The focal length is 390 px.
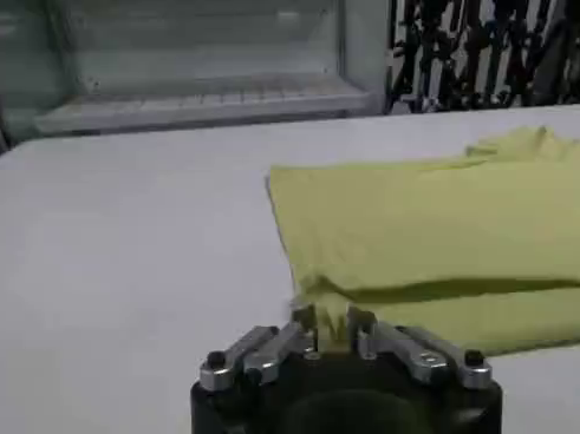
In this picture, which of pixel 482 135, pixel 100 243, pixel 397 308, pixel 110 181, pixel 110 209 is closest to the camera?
pixel 397 308

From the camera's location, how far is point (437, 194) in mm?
405

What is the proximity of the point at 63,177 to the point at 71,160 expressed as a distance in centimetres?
6.6

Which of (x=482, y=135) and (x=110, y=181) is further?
(x=482, y=135)

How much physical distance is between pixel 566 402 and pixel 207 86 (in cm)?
127.3

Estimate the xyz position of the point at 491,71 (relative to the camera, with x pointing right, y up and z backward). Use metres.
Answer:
(0.694, 0.501, -1.304)

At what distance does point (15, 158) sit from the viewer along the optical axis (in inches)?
22.51

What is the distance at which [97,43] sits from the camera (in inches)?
51.15

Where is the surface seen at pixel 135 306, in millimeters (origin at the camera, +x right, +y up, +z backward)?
(-109, -63, -280)

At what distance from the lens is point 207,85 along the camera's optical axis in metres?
1.295

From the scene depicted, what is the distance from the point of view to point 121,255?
1.117 ft

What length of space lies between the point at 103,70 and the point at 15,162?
911 millimetres

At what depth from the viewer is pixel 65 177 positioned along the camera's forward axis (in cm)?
50.3

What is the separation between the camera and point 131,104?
1.127 m

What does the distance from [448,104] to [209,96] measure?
74.0 cm

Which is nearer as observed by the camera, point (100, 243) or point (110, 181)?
point (100, 243)

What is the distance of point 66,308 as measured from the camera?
28.2 cm

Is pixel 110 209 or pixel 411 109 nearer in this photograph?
pixel 110 209

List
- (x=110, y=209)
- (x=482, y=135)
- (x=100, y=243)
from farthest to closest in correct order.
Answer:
1. (x=482, y=135)
2. (x=110, y=209)
3. (x=100, y=243)

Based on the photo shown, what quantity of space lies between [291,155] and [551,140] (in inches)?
14.53

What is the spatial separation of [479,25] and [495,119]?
0.736 metres

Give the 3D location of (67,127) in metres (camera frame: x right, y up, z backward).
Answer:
(-0.589, 0.237, -1.064)

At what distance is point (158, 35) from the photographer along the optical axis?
4.304 ft
